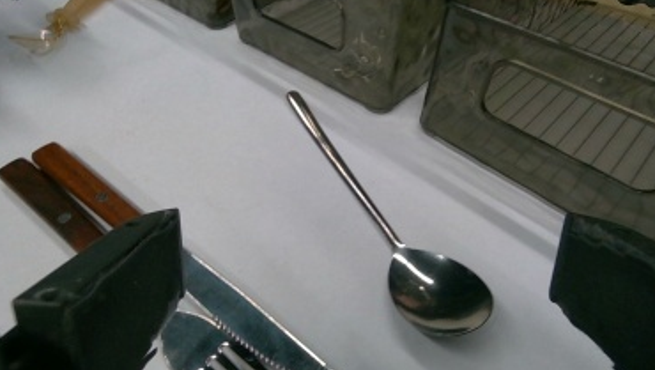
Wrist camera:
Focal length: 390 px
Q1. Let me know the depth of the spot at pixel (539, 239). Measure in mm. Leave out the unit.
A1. 182

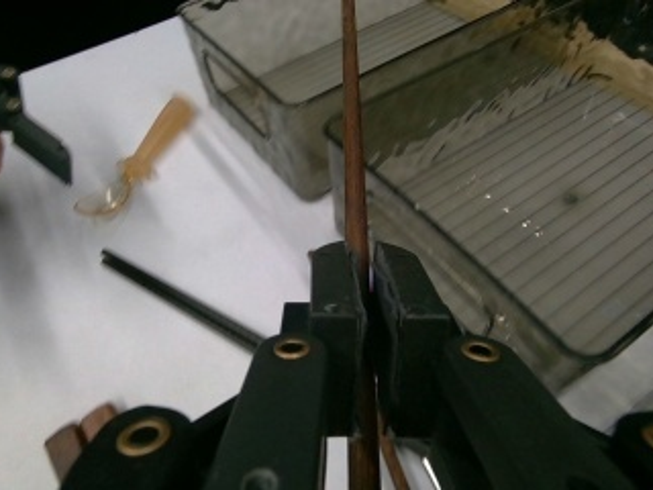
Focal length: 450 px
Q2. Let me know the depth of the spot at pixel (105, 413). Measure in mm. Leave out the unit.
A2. 207

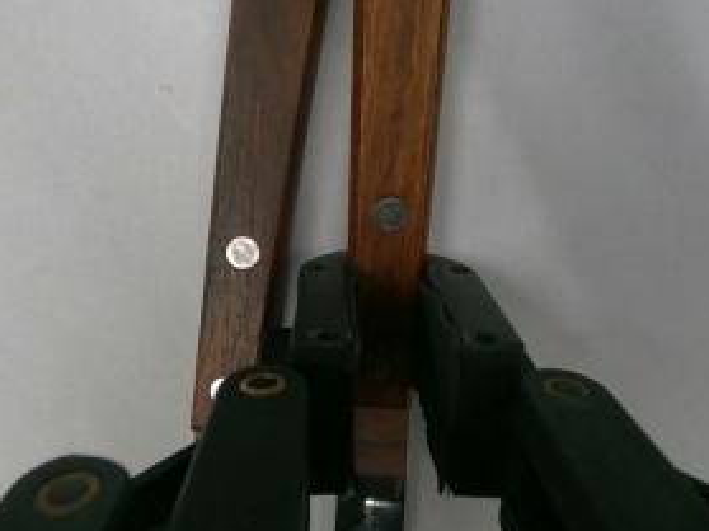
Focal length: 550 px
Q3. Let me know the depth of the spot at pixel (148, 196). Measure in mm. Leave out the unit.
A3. 103

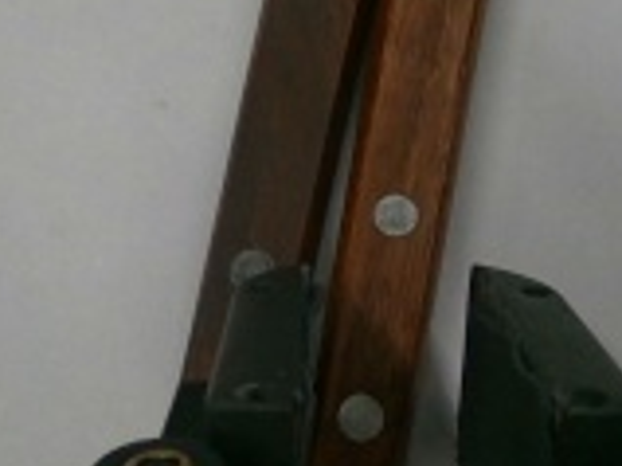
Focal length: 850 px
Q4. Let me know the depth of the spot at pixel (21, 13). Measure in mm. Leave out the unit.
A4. 138

